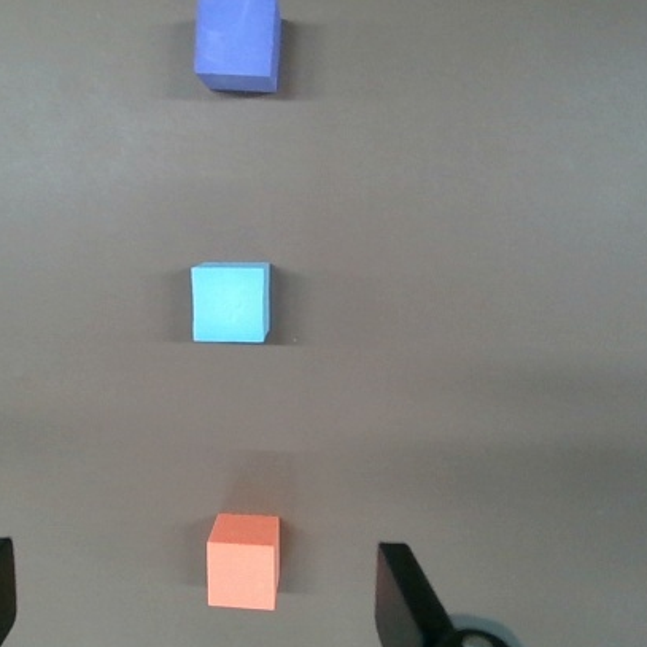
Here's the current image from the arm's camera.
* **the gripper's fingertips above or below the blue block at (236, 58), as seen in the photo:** Below
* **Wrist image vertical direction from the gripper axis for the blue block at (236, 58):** Up
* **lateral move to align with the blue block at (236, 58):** Right 0.9cm
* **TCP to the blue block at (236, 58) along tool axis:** 33.9cm
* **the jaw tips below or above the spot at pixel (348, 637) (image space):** Above
